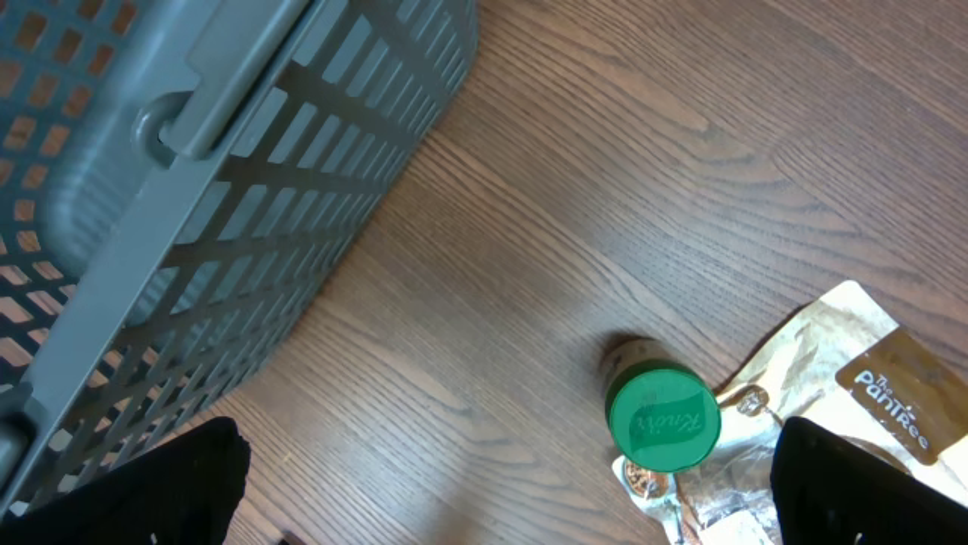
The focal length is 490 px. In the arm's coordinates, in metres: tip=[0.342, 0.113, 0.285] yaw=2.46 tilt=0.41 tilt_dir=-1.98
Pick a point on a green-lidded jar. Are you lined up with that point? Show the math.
Green-lidded jar: at (660, 400)
Going straight down, the gripper lands at: (527, 293)
Gap right in the image ≈ 0.085 m
Gap up in the image ≈ -0.055 m
Image right, in the arm's axes = (cos(yaw), sin(yaw)) = (cos(2.46), sin(2.46)) = (-0.777, 0.630)
Image up, in the arm's axes = (-sin(yaw), cos(yaw)) = (-0.630, -0.777)
Move = gap right * image right + gap up * image up = 0.085 * (-0.777, 0.630) + (-0.055) * (-0.630, -0.777) = (-0.031, 0.096) m
New position = tip + move = (0.342, 0.113) + (-0.031, 0.096) = (0.311, 0.209) m
Distance to move = sqrt((-0.031)^2 + 0.096^2) = 0.101 m
Lined up (within 0.02 m)? 0.101 >= 0.02, so no
